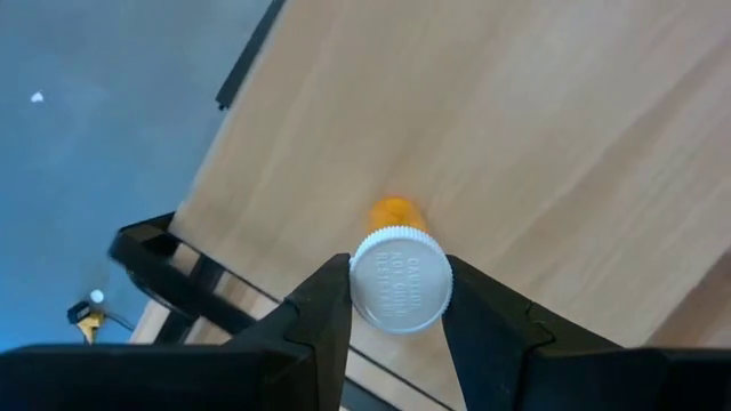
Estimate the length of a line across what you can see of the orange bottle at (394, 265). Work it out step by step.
Real size: about 2.4 cm
Opposite edges: (350, 265), (450, 265)
Apparent size = 450 - 350 = 100 px
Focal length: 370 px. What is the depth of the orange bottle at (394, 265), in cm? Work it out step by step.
Depth = focal length * real size / apparent size = 370 * 2.4 / 100 = 8.9 cm
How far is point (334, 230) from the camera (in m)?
0.150
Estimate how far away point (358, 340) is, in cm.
16.6
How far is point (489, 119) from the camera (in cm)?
13.6
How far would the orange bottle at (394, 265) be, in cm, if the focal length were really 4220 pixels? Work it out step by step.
Depth = focal length * real size / apparent size = 4220 * 2.4 / 100 = 101.3 cm
